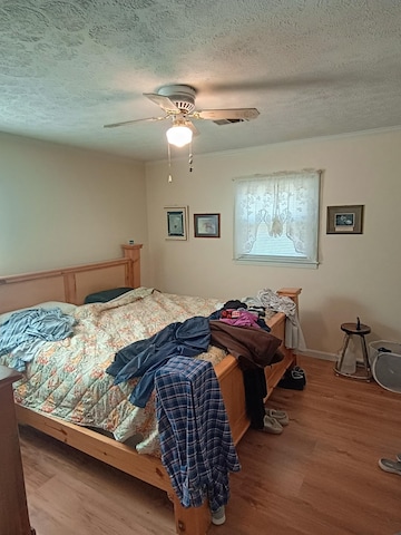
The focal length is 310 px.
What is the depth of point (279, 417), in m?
2.539
